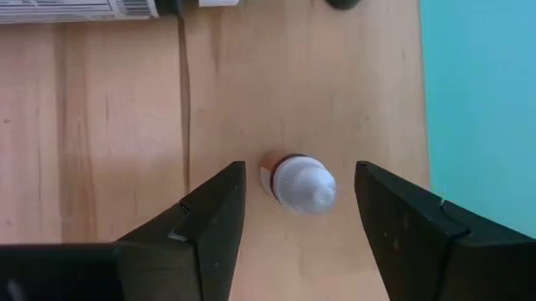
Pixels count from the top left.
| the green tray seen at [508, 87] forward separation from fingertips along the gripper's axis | 2.2 inches. |
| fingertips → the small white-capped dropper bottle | 0.3 inches. |
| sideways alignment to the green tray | 4.0 inches to the right. |
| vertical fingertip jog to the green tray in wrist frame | 0.7 inches up. |
